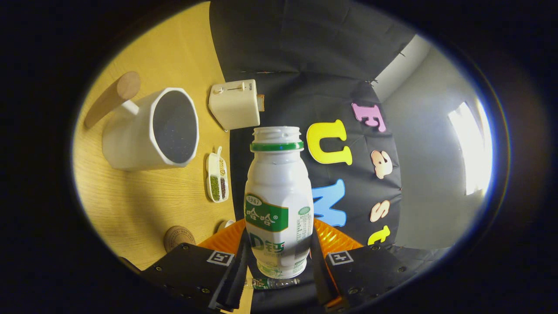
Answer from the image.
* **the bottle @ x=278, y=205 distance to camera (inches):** 3
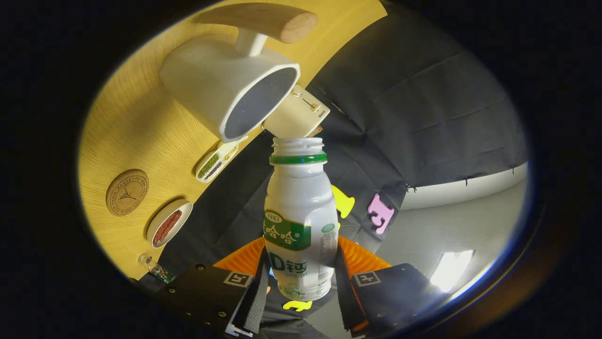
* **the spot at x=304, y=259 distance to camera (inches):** 4
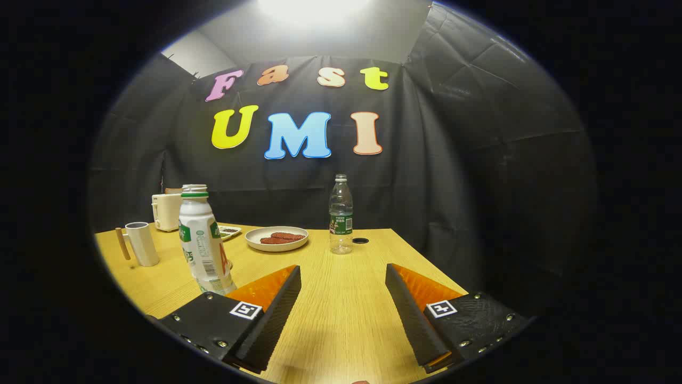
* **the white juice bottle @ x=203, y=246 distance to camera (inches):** 6
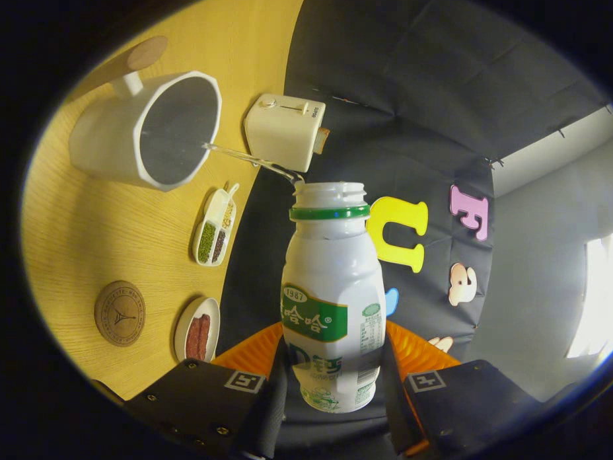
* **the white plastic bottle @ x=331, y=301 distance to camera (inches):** 3
